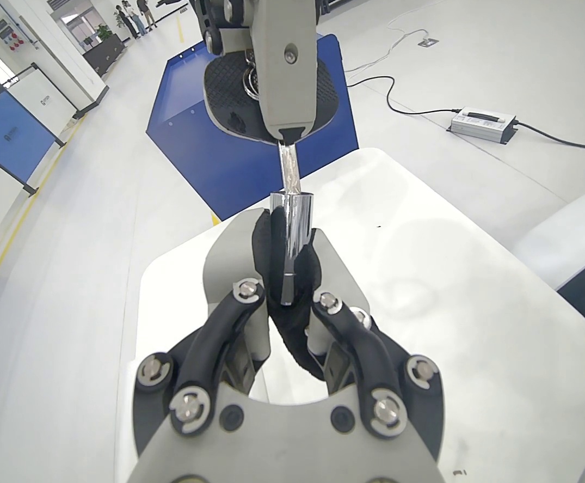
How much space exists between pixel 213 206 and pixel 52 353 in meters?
1.593

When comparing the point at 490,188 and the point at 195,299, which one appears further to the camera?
the point at 490,188

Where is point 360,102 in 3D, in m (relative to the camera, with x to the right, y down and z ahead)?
(0.498, -1.019, 1.862)

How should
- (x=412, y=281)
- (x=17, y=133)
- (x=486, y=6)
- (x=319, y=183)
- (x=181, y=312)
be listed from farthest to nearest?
(x=17, y=133) → (x=486, y=6) → (x=319, y=183) → (x=181, y=312) → (x=412, y=281)

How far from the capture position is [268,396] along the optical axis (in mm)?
344

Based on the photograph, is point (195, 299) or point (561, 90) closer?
point (195, 299)

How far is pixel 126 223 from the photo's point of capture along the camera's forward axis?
1.962m

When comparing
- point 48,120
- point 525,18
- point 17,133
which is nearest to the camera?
point 525,18

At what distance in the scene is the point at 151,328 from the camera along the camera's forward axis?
0.481 m

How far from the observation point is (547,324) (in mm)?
280

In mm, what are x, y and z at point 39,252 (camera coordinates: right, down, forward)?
(-2279, 105, 2210)

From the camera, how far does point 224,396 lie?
63mm

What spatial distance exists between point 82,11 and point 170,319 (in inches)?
308.33

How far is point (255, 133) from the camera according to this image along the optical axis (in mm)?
111

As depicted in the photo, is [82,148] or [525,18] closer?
[525,18]

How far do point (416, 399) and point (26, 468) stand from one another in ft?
6.215

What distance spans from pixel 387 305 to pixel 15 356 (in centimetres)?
231.9

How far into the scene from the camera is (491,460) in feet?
0.769

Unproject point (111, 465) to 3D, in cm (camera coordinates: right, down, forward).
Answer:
(-70.6, 87.4, 94.6)

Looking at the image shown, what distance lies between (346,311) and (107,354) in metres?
1.618

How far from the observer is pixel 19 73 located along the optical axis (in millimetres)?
3965

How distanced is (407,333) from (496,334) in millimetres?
98

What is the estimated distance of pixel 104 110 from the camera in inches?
181.69
